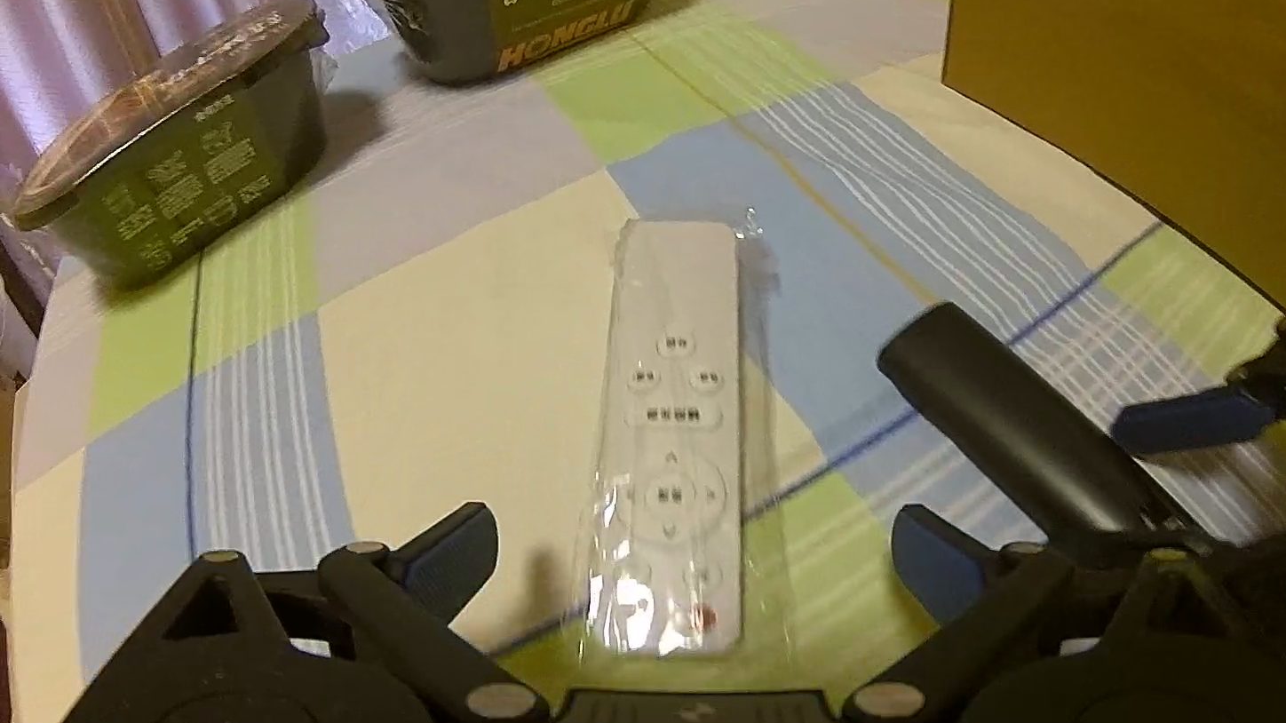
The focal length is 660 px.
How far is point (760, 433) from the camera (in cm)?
20.5
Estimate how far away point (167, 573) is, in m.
0.176
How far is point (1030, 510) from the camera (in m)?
0.178
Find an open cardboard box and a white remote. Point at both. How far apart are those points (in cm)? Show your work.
Open cardboard box: pixel (1155, 33), depth ≈ 20.8 cm
White remote: pixel (674, 425), depth ≈ 19.4 cm
Offset in the image plane ≈ 25.5 cm
Depth offset = 20.8 − 19.4 = 1.4 cm
Straight-line distance = √(offset in the image plane² + depth offset²) = √(25.5² + 1.4²) = 25.5 cm
